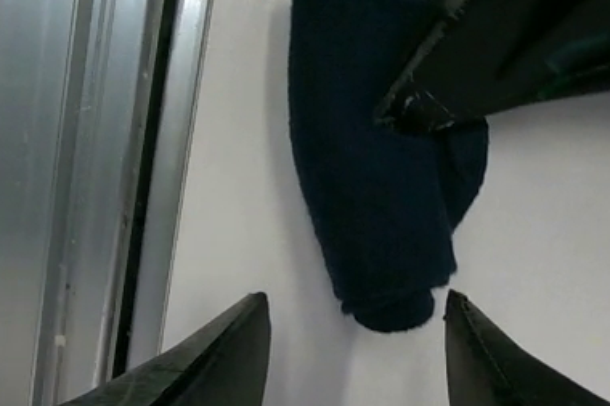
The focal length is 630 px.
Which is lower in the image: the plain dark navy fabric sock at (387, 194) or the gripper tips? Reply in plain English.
The gripper tips are lower in the image.
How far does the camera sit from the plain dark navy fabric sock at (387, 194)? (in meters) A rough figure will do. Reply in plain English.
Looks like 0.18 meters.
